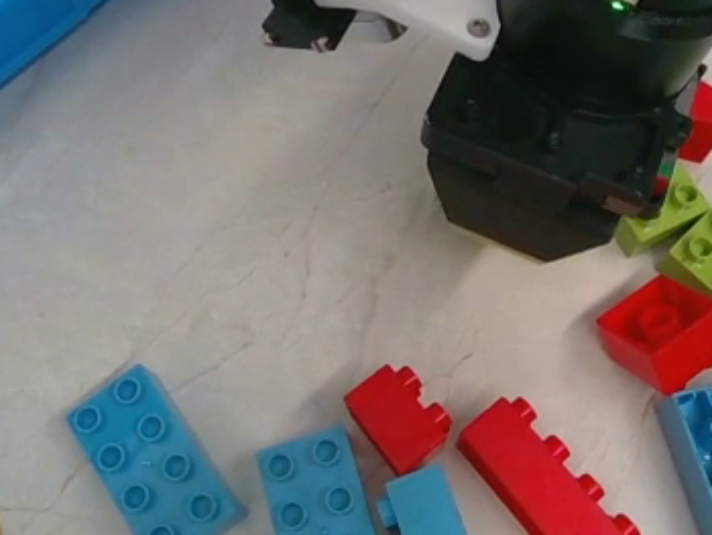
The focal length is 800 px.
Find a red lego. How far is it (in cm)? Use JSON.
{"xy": [552, 503], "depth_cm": 24.9}
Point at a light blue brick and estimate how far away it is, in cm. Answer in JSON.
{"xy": [167, 489], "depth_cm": 26.6}
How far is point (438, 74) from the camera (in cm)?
34.8
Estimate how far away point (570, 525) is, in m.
0.246
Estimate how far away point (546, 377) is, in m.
0.296
